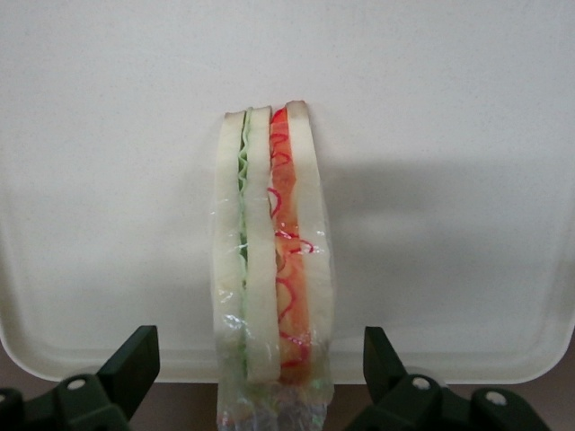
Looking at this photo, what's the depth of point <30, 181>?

20.9 cm

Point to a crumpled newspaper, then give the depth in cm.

Not visible

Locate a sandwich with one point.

<270, 260>

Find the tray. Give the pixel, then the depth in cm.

<449, 134>, 20.1 cm

